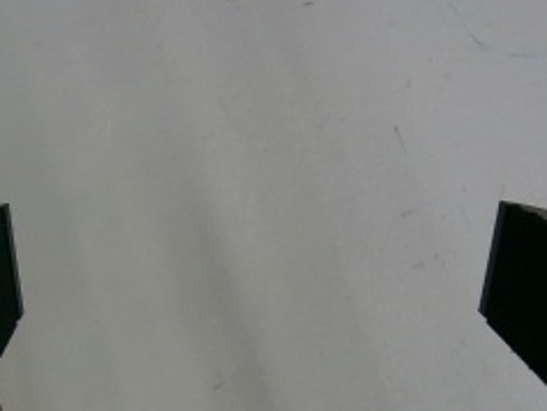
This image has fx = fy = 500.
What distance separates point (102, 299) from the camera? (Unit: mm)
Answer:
The depth is 240 millimeters.
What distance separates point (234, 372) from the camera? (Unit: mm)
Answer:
The depth is 248 millimeters.
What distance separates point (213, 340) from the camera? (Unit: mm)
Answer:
The depth is 248 millimeters.
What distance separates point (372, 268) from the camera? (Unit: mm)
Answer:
The depth is 267 millimeters.
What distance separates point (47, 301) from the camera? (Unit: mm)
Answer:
The depth is 235 millimeters.
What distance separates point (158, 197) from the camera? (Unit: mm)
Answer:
The depth is 252 millimeters.
